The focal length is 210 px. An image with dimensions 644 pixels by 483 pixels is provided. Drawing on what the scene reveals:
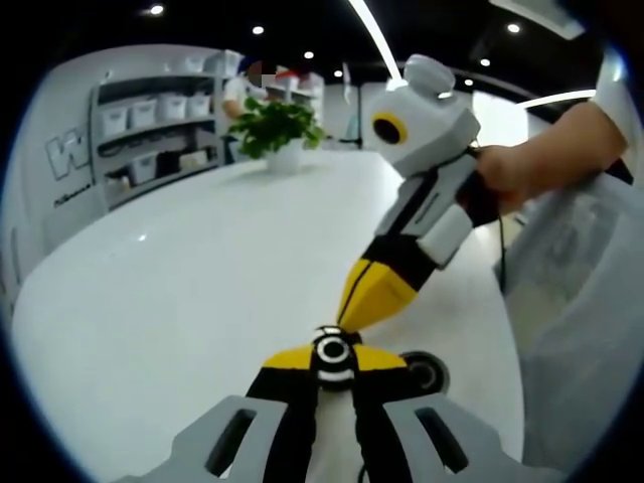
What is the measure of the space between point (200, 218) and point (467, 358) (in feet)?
1.527

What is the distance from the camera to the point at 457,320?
6.25 inches

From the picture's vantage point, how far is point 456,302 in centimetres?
17.9

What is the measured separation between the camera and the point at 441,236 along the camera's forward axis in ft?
0.321

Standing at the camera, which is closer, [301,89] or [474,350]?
[474,350]

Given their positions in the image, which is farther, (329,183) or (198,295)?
(329,183)

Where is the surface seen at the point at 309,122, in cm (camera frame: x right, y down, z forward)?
(-6.5, -43.4, 64.9)

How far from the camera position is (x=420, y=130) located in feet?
0.367

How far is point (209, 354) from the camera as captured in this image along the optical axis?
0.131 m

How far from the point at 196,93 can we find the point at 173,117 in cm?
82.6

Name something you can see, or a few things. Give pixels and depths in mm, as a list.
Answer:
- wheel (334, 352): 122 mm

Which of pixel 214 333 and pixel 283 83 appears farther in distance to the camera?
pixel 283 83

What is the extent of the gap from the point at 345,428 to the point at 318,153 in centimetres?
153.6

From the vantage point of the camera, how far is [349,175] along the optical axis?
2.259 ft

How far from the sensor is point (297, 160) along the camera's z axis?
0.742 m

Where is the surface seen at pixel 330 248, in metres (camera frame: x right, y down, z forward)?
(0.003, 0.000, 0.271)

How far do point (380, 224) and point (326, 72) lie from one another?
5686 mm

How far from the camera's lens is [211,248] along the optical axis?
272 mm
